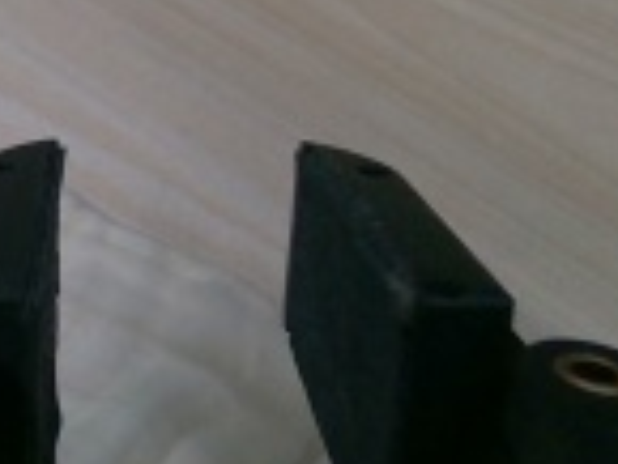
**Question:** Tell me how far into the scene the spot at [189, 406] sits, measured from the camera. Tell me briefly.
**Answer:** I'd estimate 0.145 meters.

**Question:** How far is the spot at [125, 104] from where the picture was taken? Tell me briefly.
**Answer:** Close to 0.166 meters.

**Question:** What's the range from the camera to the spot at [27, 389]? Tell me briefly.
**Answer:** Around 0.071 meters.

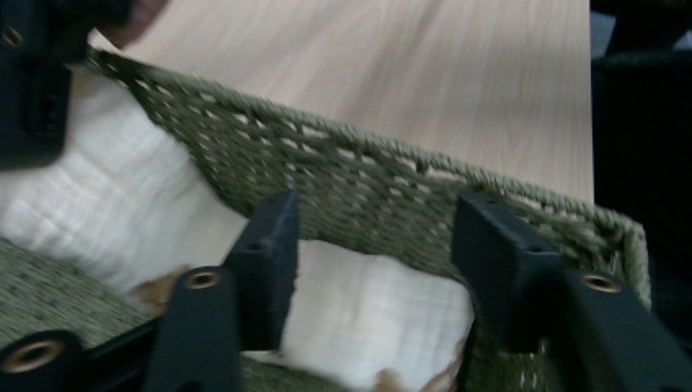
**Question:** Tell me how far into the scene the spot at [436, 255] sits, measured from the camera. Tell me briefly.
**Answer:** I'd estimate 0.200 meters.

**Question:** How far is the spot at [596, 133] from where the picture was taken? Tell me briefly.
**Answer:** Close to 0.440 meters.

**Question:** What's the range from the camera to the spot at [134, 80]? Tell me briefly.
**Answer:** Around 0.167 meters.

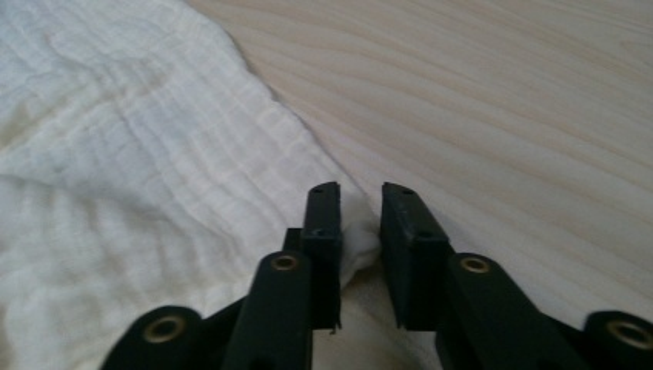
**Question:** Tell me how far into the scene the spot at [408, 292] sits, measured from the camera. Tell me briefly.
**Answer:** I'd estimate 0.072 meters.

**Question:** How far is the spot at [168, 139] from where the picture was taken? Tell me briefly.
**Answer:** Close to 0.125 meters.

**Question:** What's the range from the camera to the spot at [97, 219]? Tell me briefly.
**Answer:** Around 0.100 meters.

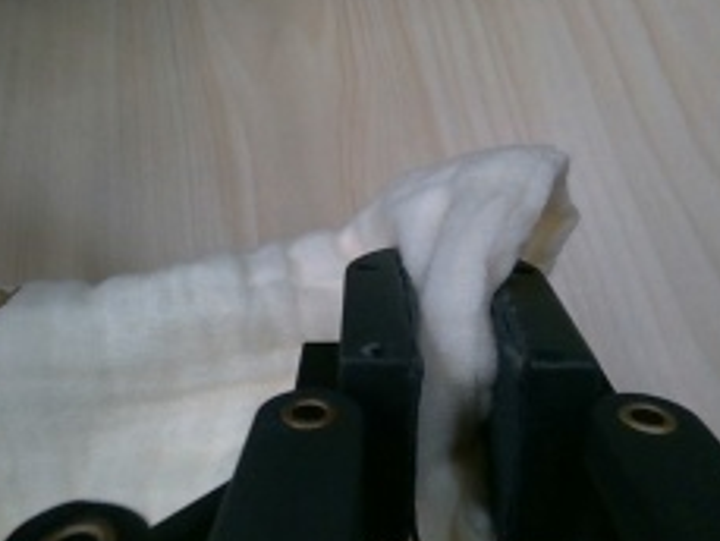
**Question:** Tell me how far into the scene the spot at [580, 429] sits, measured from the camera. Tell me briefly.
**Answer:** I'd estimate 0.072 meters.

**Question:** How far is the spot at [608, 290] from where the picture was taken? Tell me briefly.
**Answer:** Close to 0.186 meters.

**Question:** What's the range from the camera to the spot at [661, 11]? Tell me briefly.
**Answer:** Around 0.231 meters.

